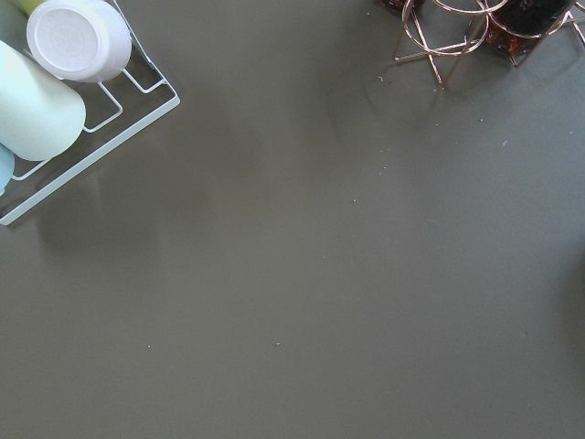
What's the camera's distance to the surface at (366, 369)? 403 mm.
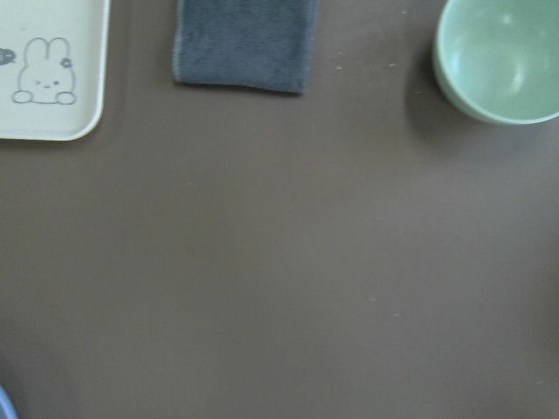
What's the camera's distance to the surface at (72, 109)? 378 mm.
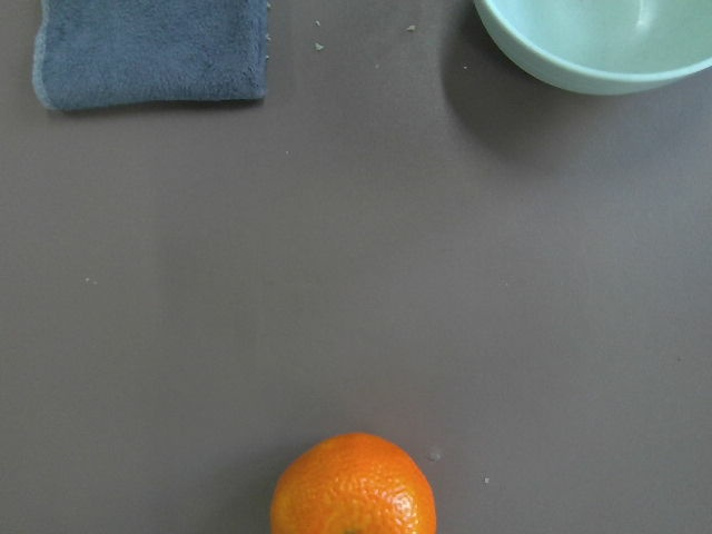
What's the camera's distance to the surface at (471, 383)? 256 mm.
